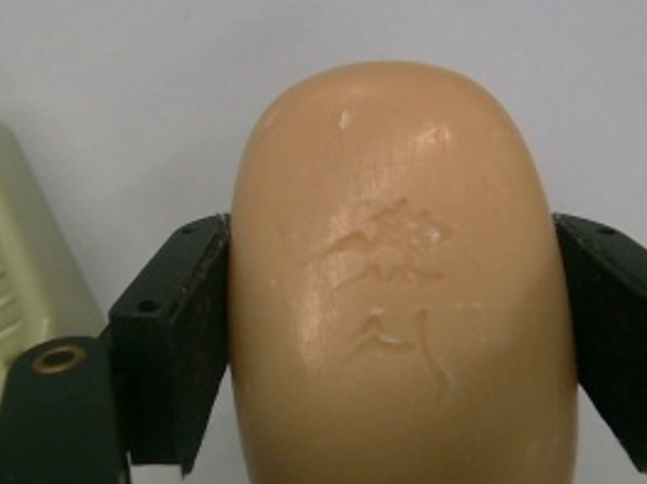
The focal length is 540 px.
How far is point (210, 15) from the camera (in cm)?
21.6
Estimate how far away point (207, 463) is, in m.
0.155
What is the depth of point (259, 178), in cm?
8.7
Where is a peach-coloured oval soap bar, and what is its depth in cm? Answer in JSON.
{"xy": [404, 382], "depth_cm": 7.3}
